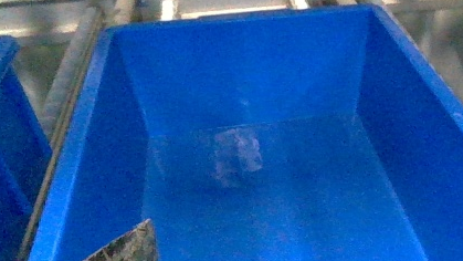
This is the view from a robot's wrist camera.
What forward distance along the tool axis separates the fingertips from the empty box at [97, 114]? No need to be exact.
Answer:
The fingertips would draw even with the empty box at [97, 114] after a forward move of 0.33 meters.
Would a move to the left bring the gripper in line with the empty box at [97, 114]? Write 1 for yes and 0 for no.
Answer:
1
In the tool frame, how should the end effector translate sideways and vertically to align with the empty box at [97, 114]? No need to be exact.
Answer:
In the gripper's own frame, pointing the fingers straight at the empty box at [97, 114] calls for a shift of 0.21 meters to the left and 0.13 meters down.
